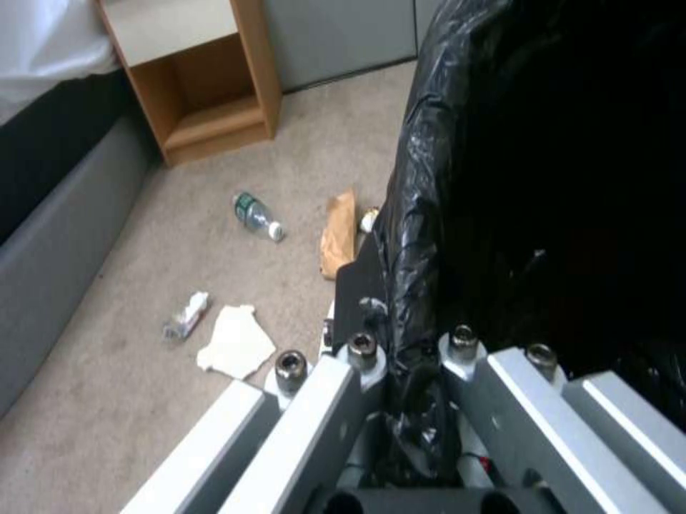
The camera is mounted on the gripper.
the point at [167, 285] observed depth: 83 cm
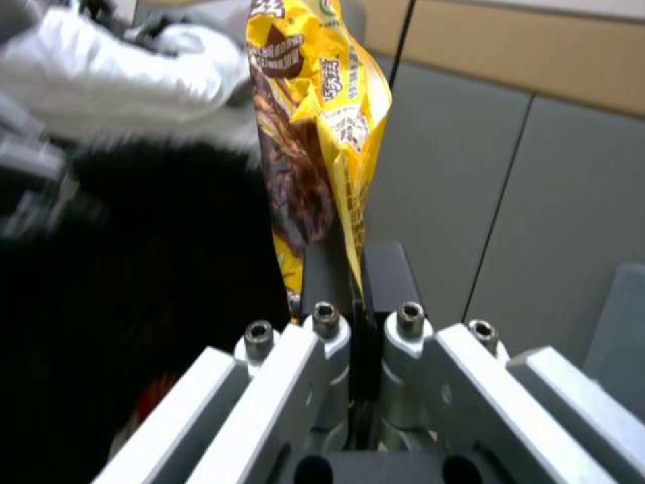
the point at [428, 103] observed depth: 138 cm
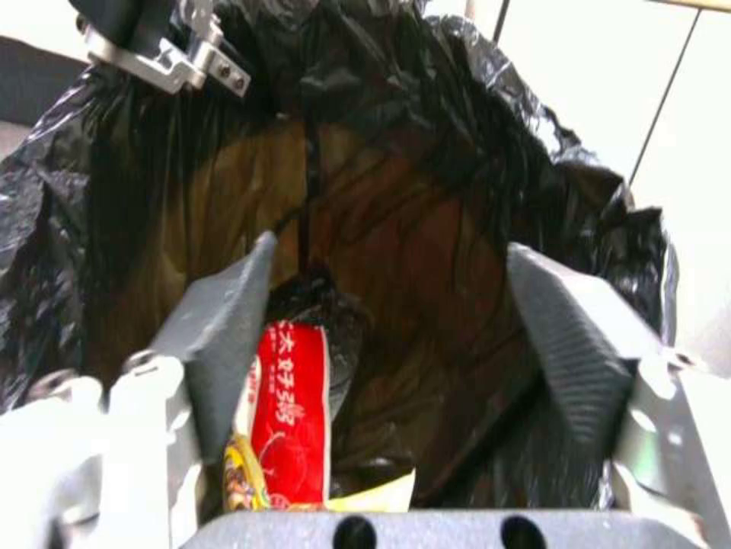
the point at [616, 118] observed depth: 115 cm
